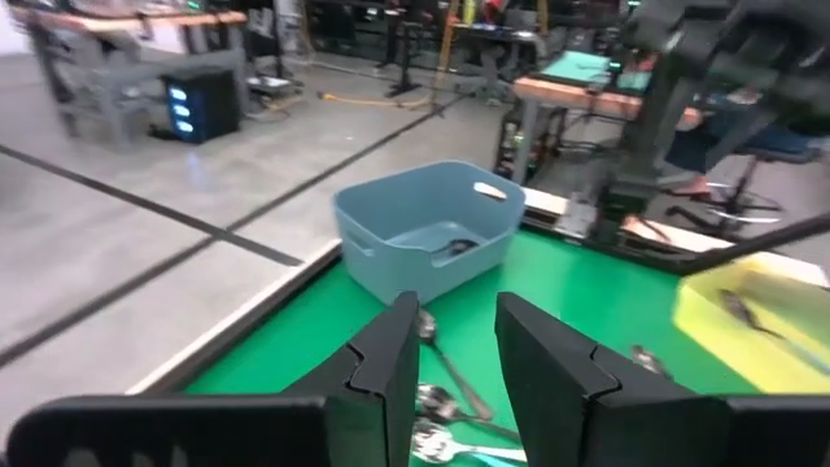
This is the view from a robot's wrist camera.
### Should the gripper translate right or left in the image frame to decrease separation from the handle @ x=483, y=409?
right

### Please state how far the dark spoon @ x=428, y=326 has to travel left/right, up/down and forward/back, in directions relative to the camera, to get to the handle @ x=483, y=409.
right 56 mm, down 72 mm, back 81 mm

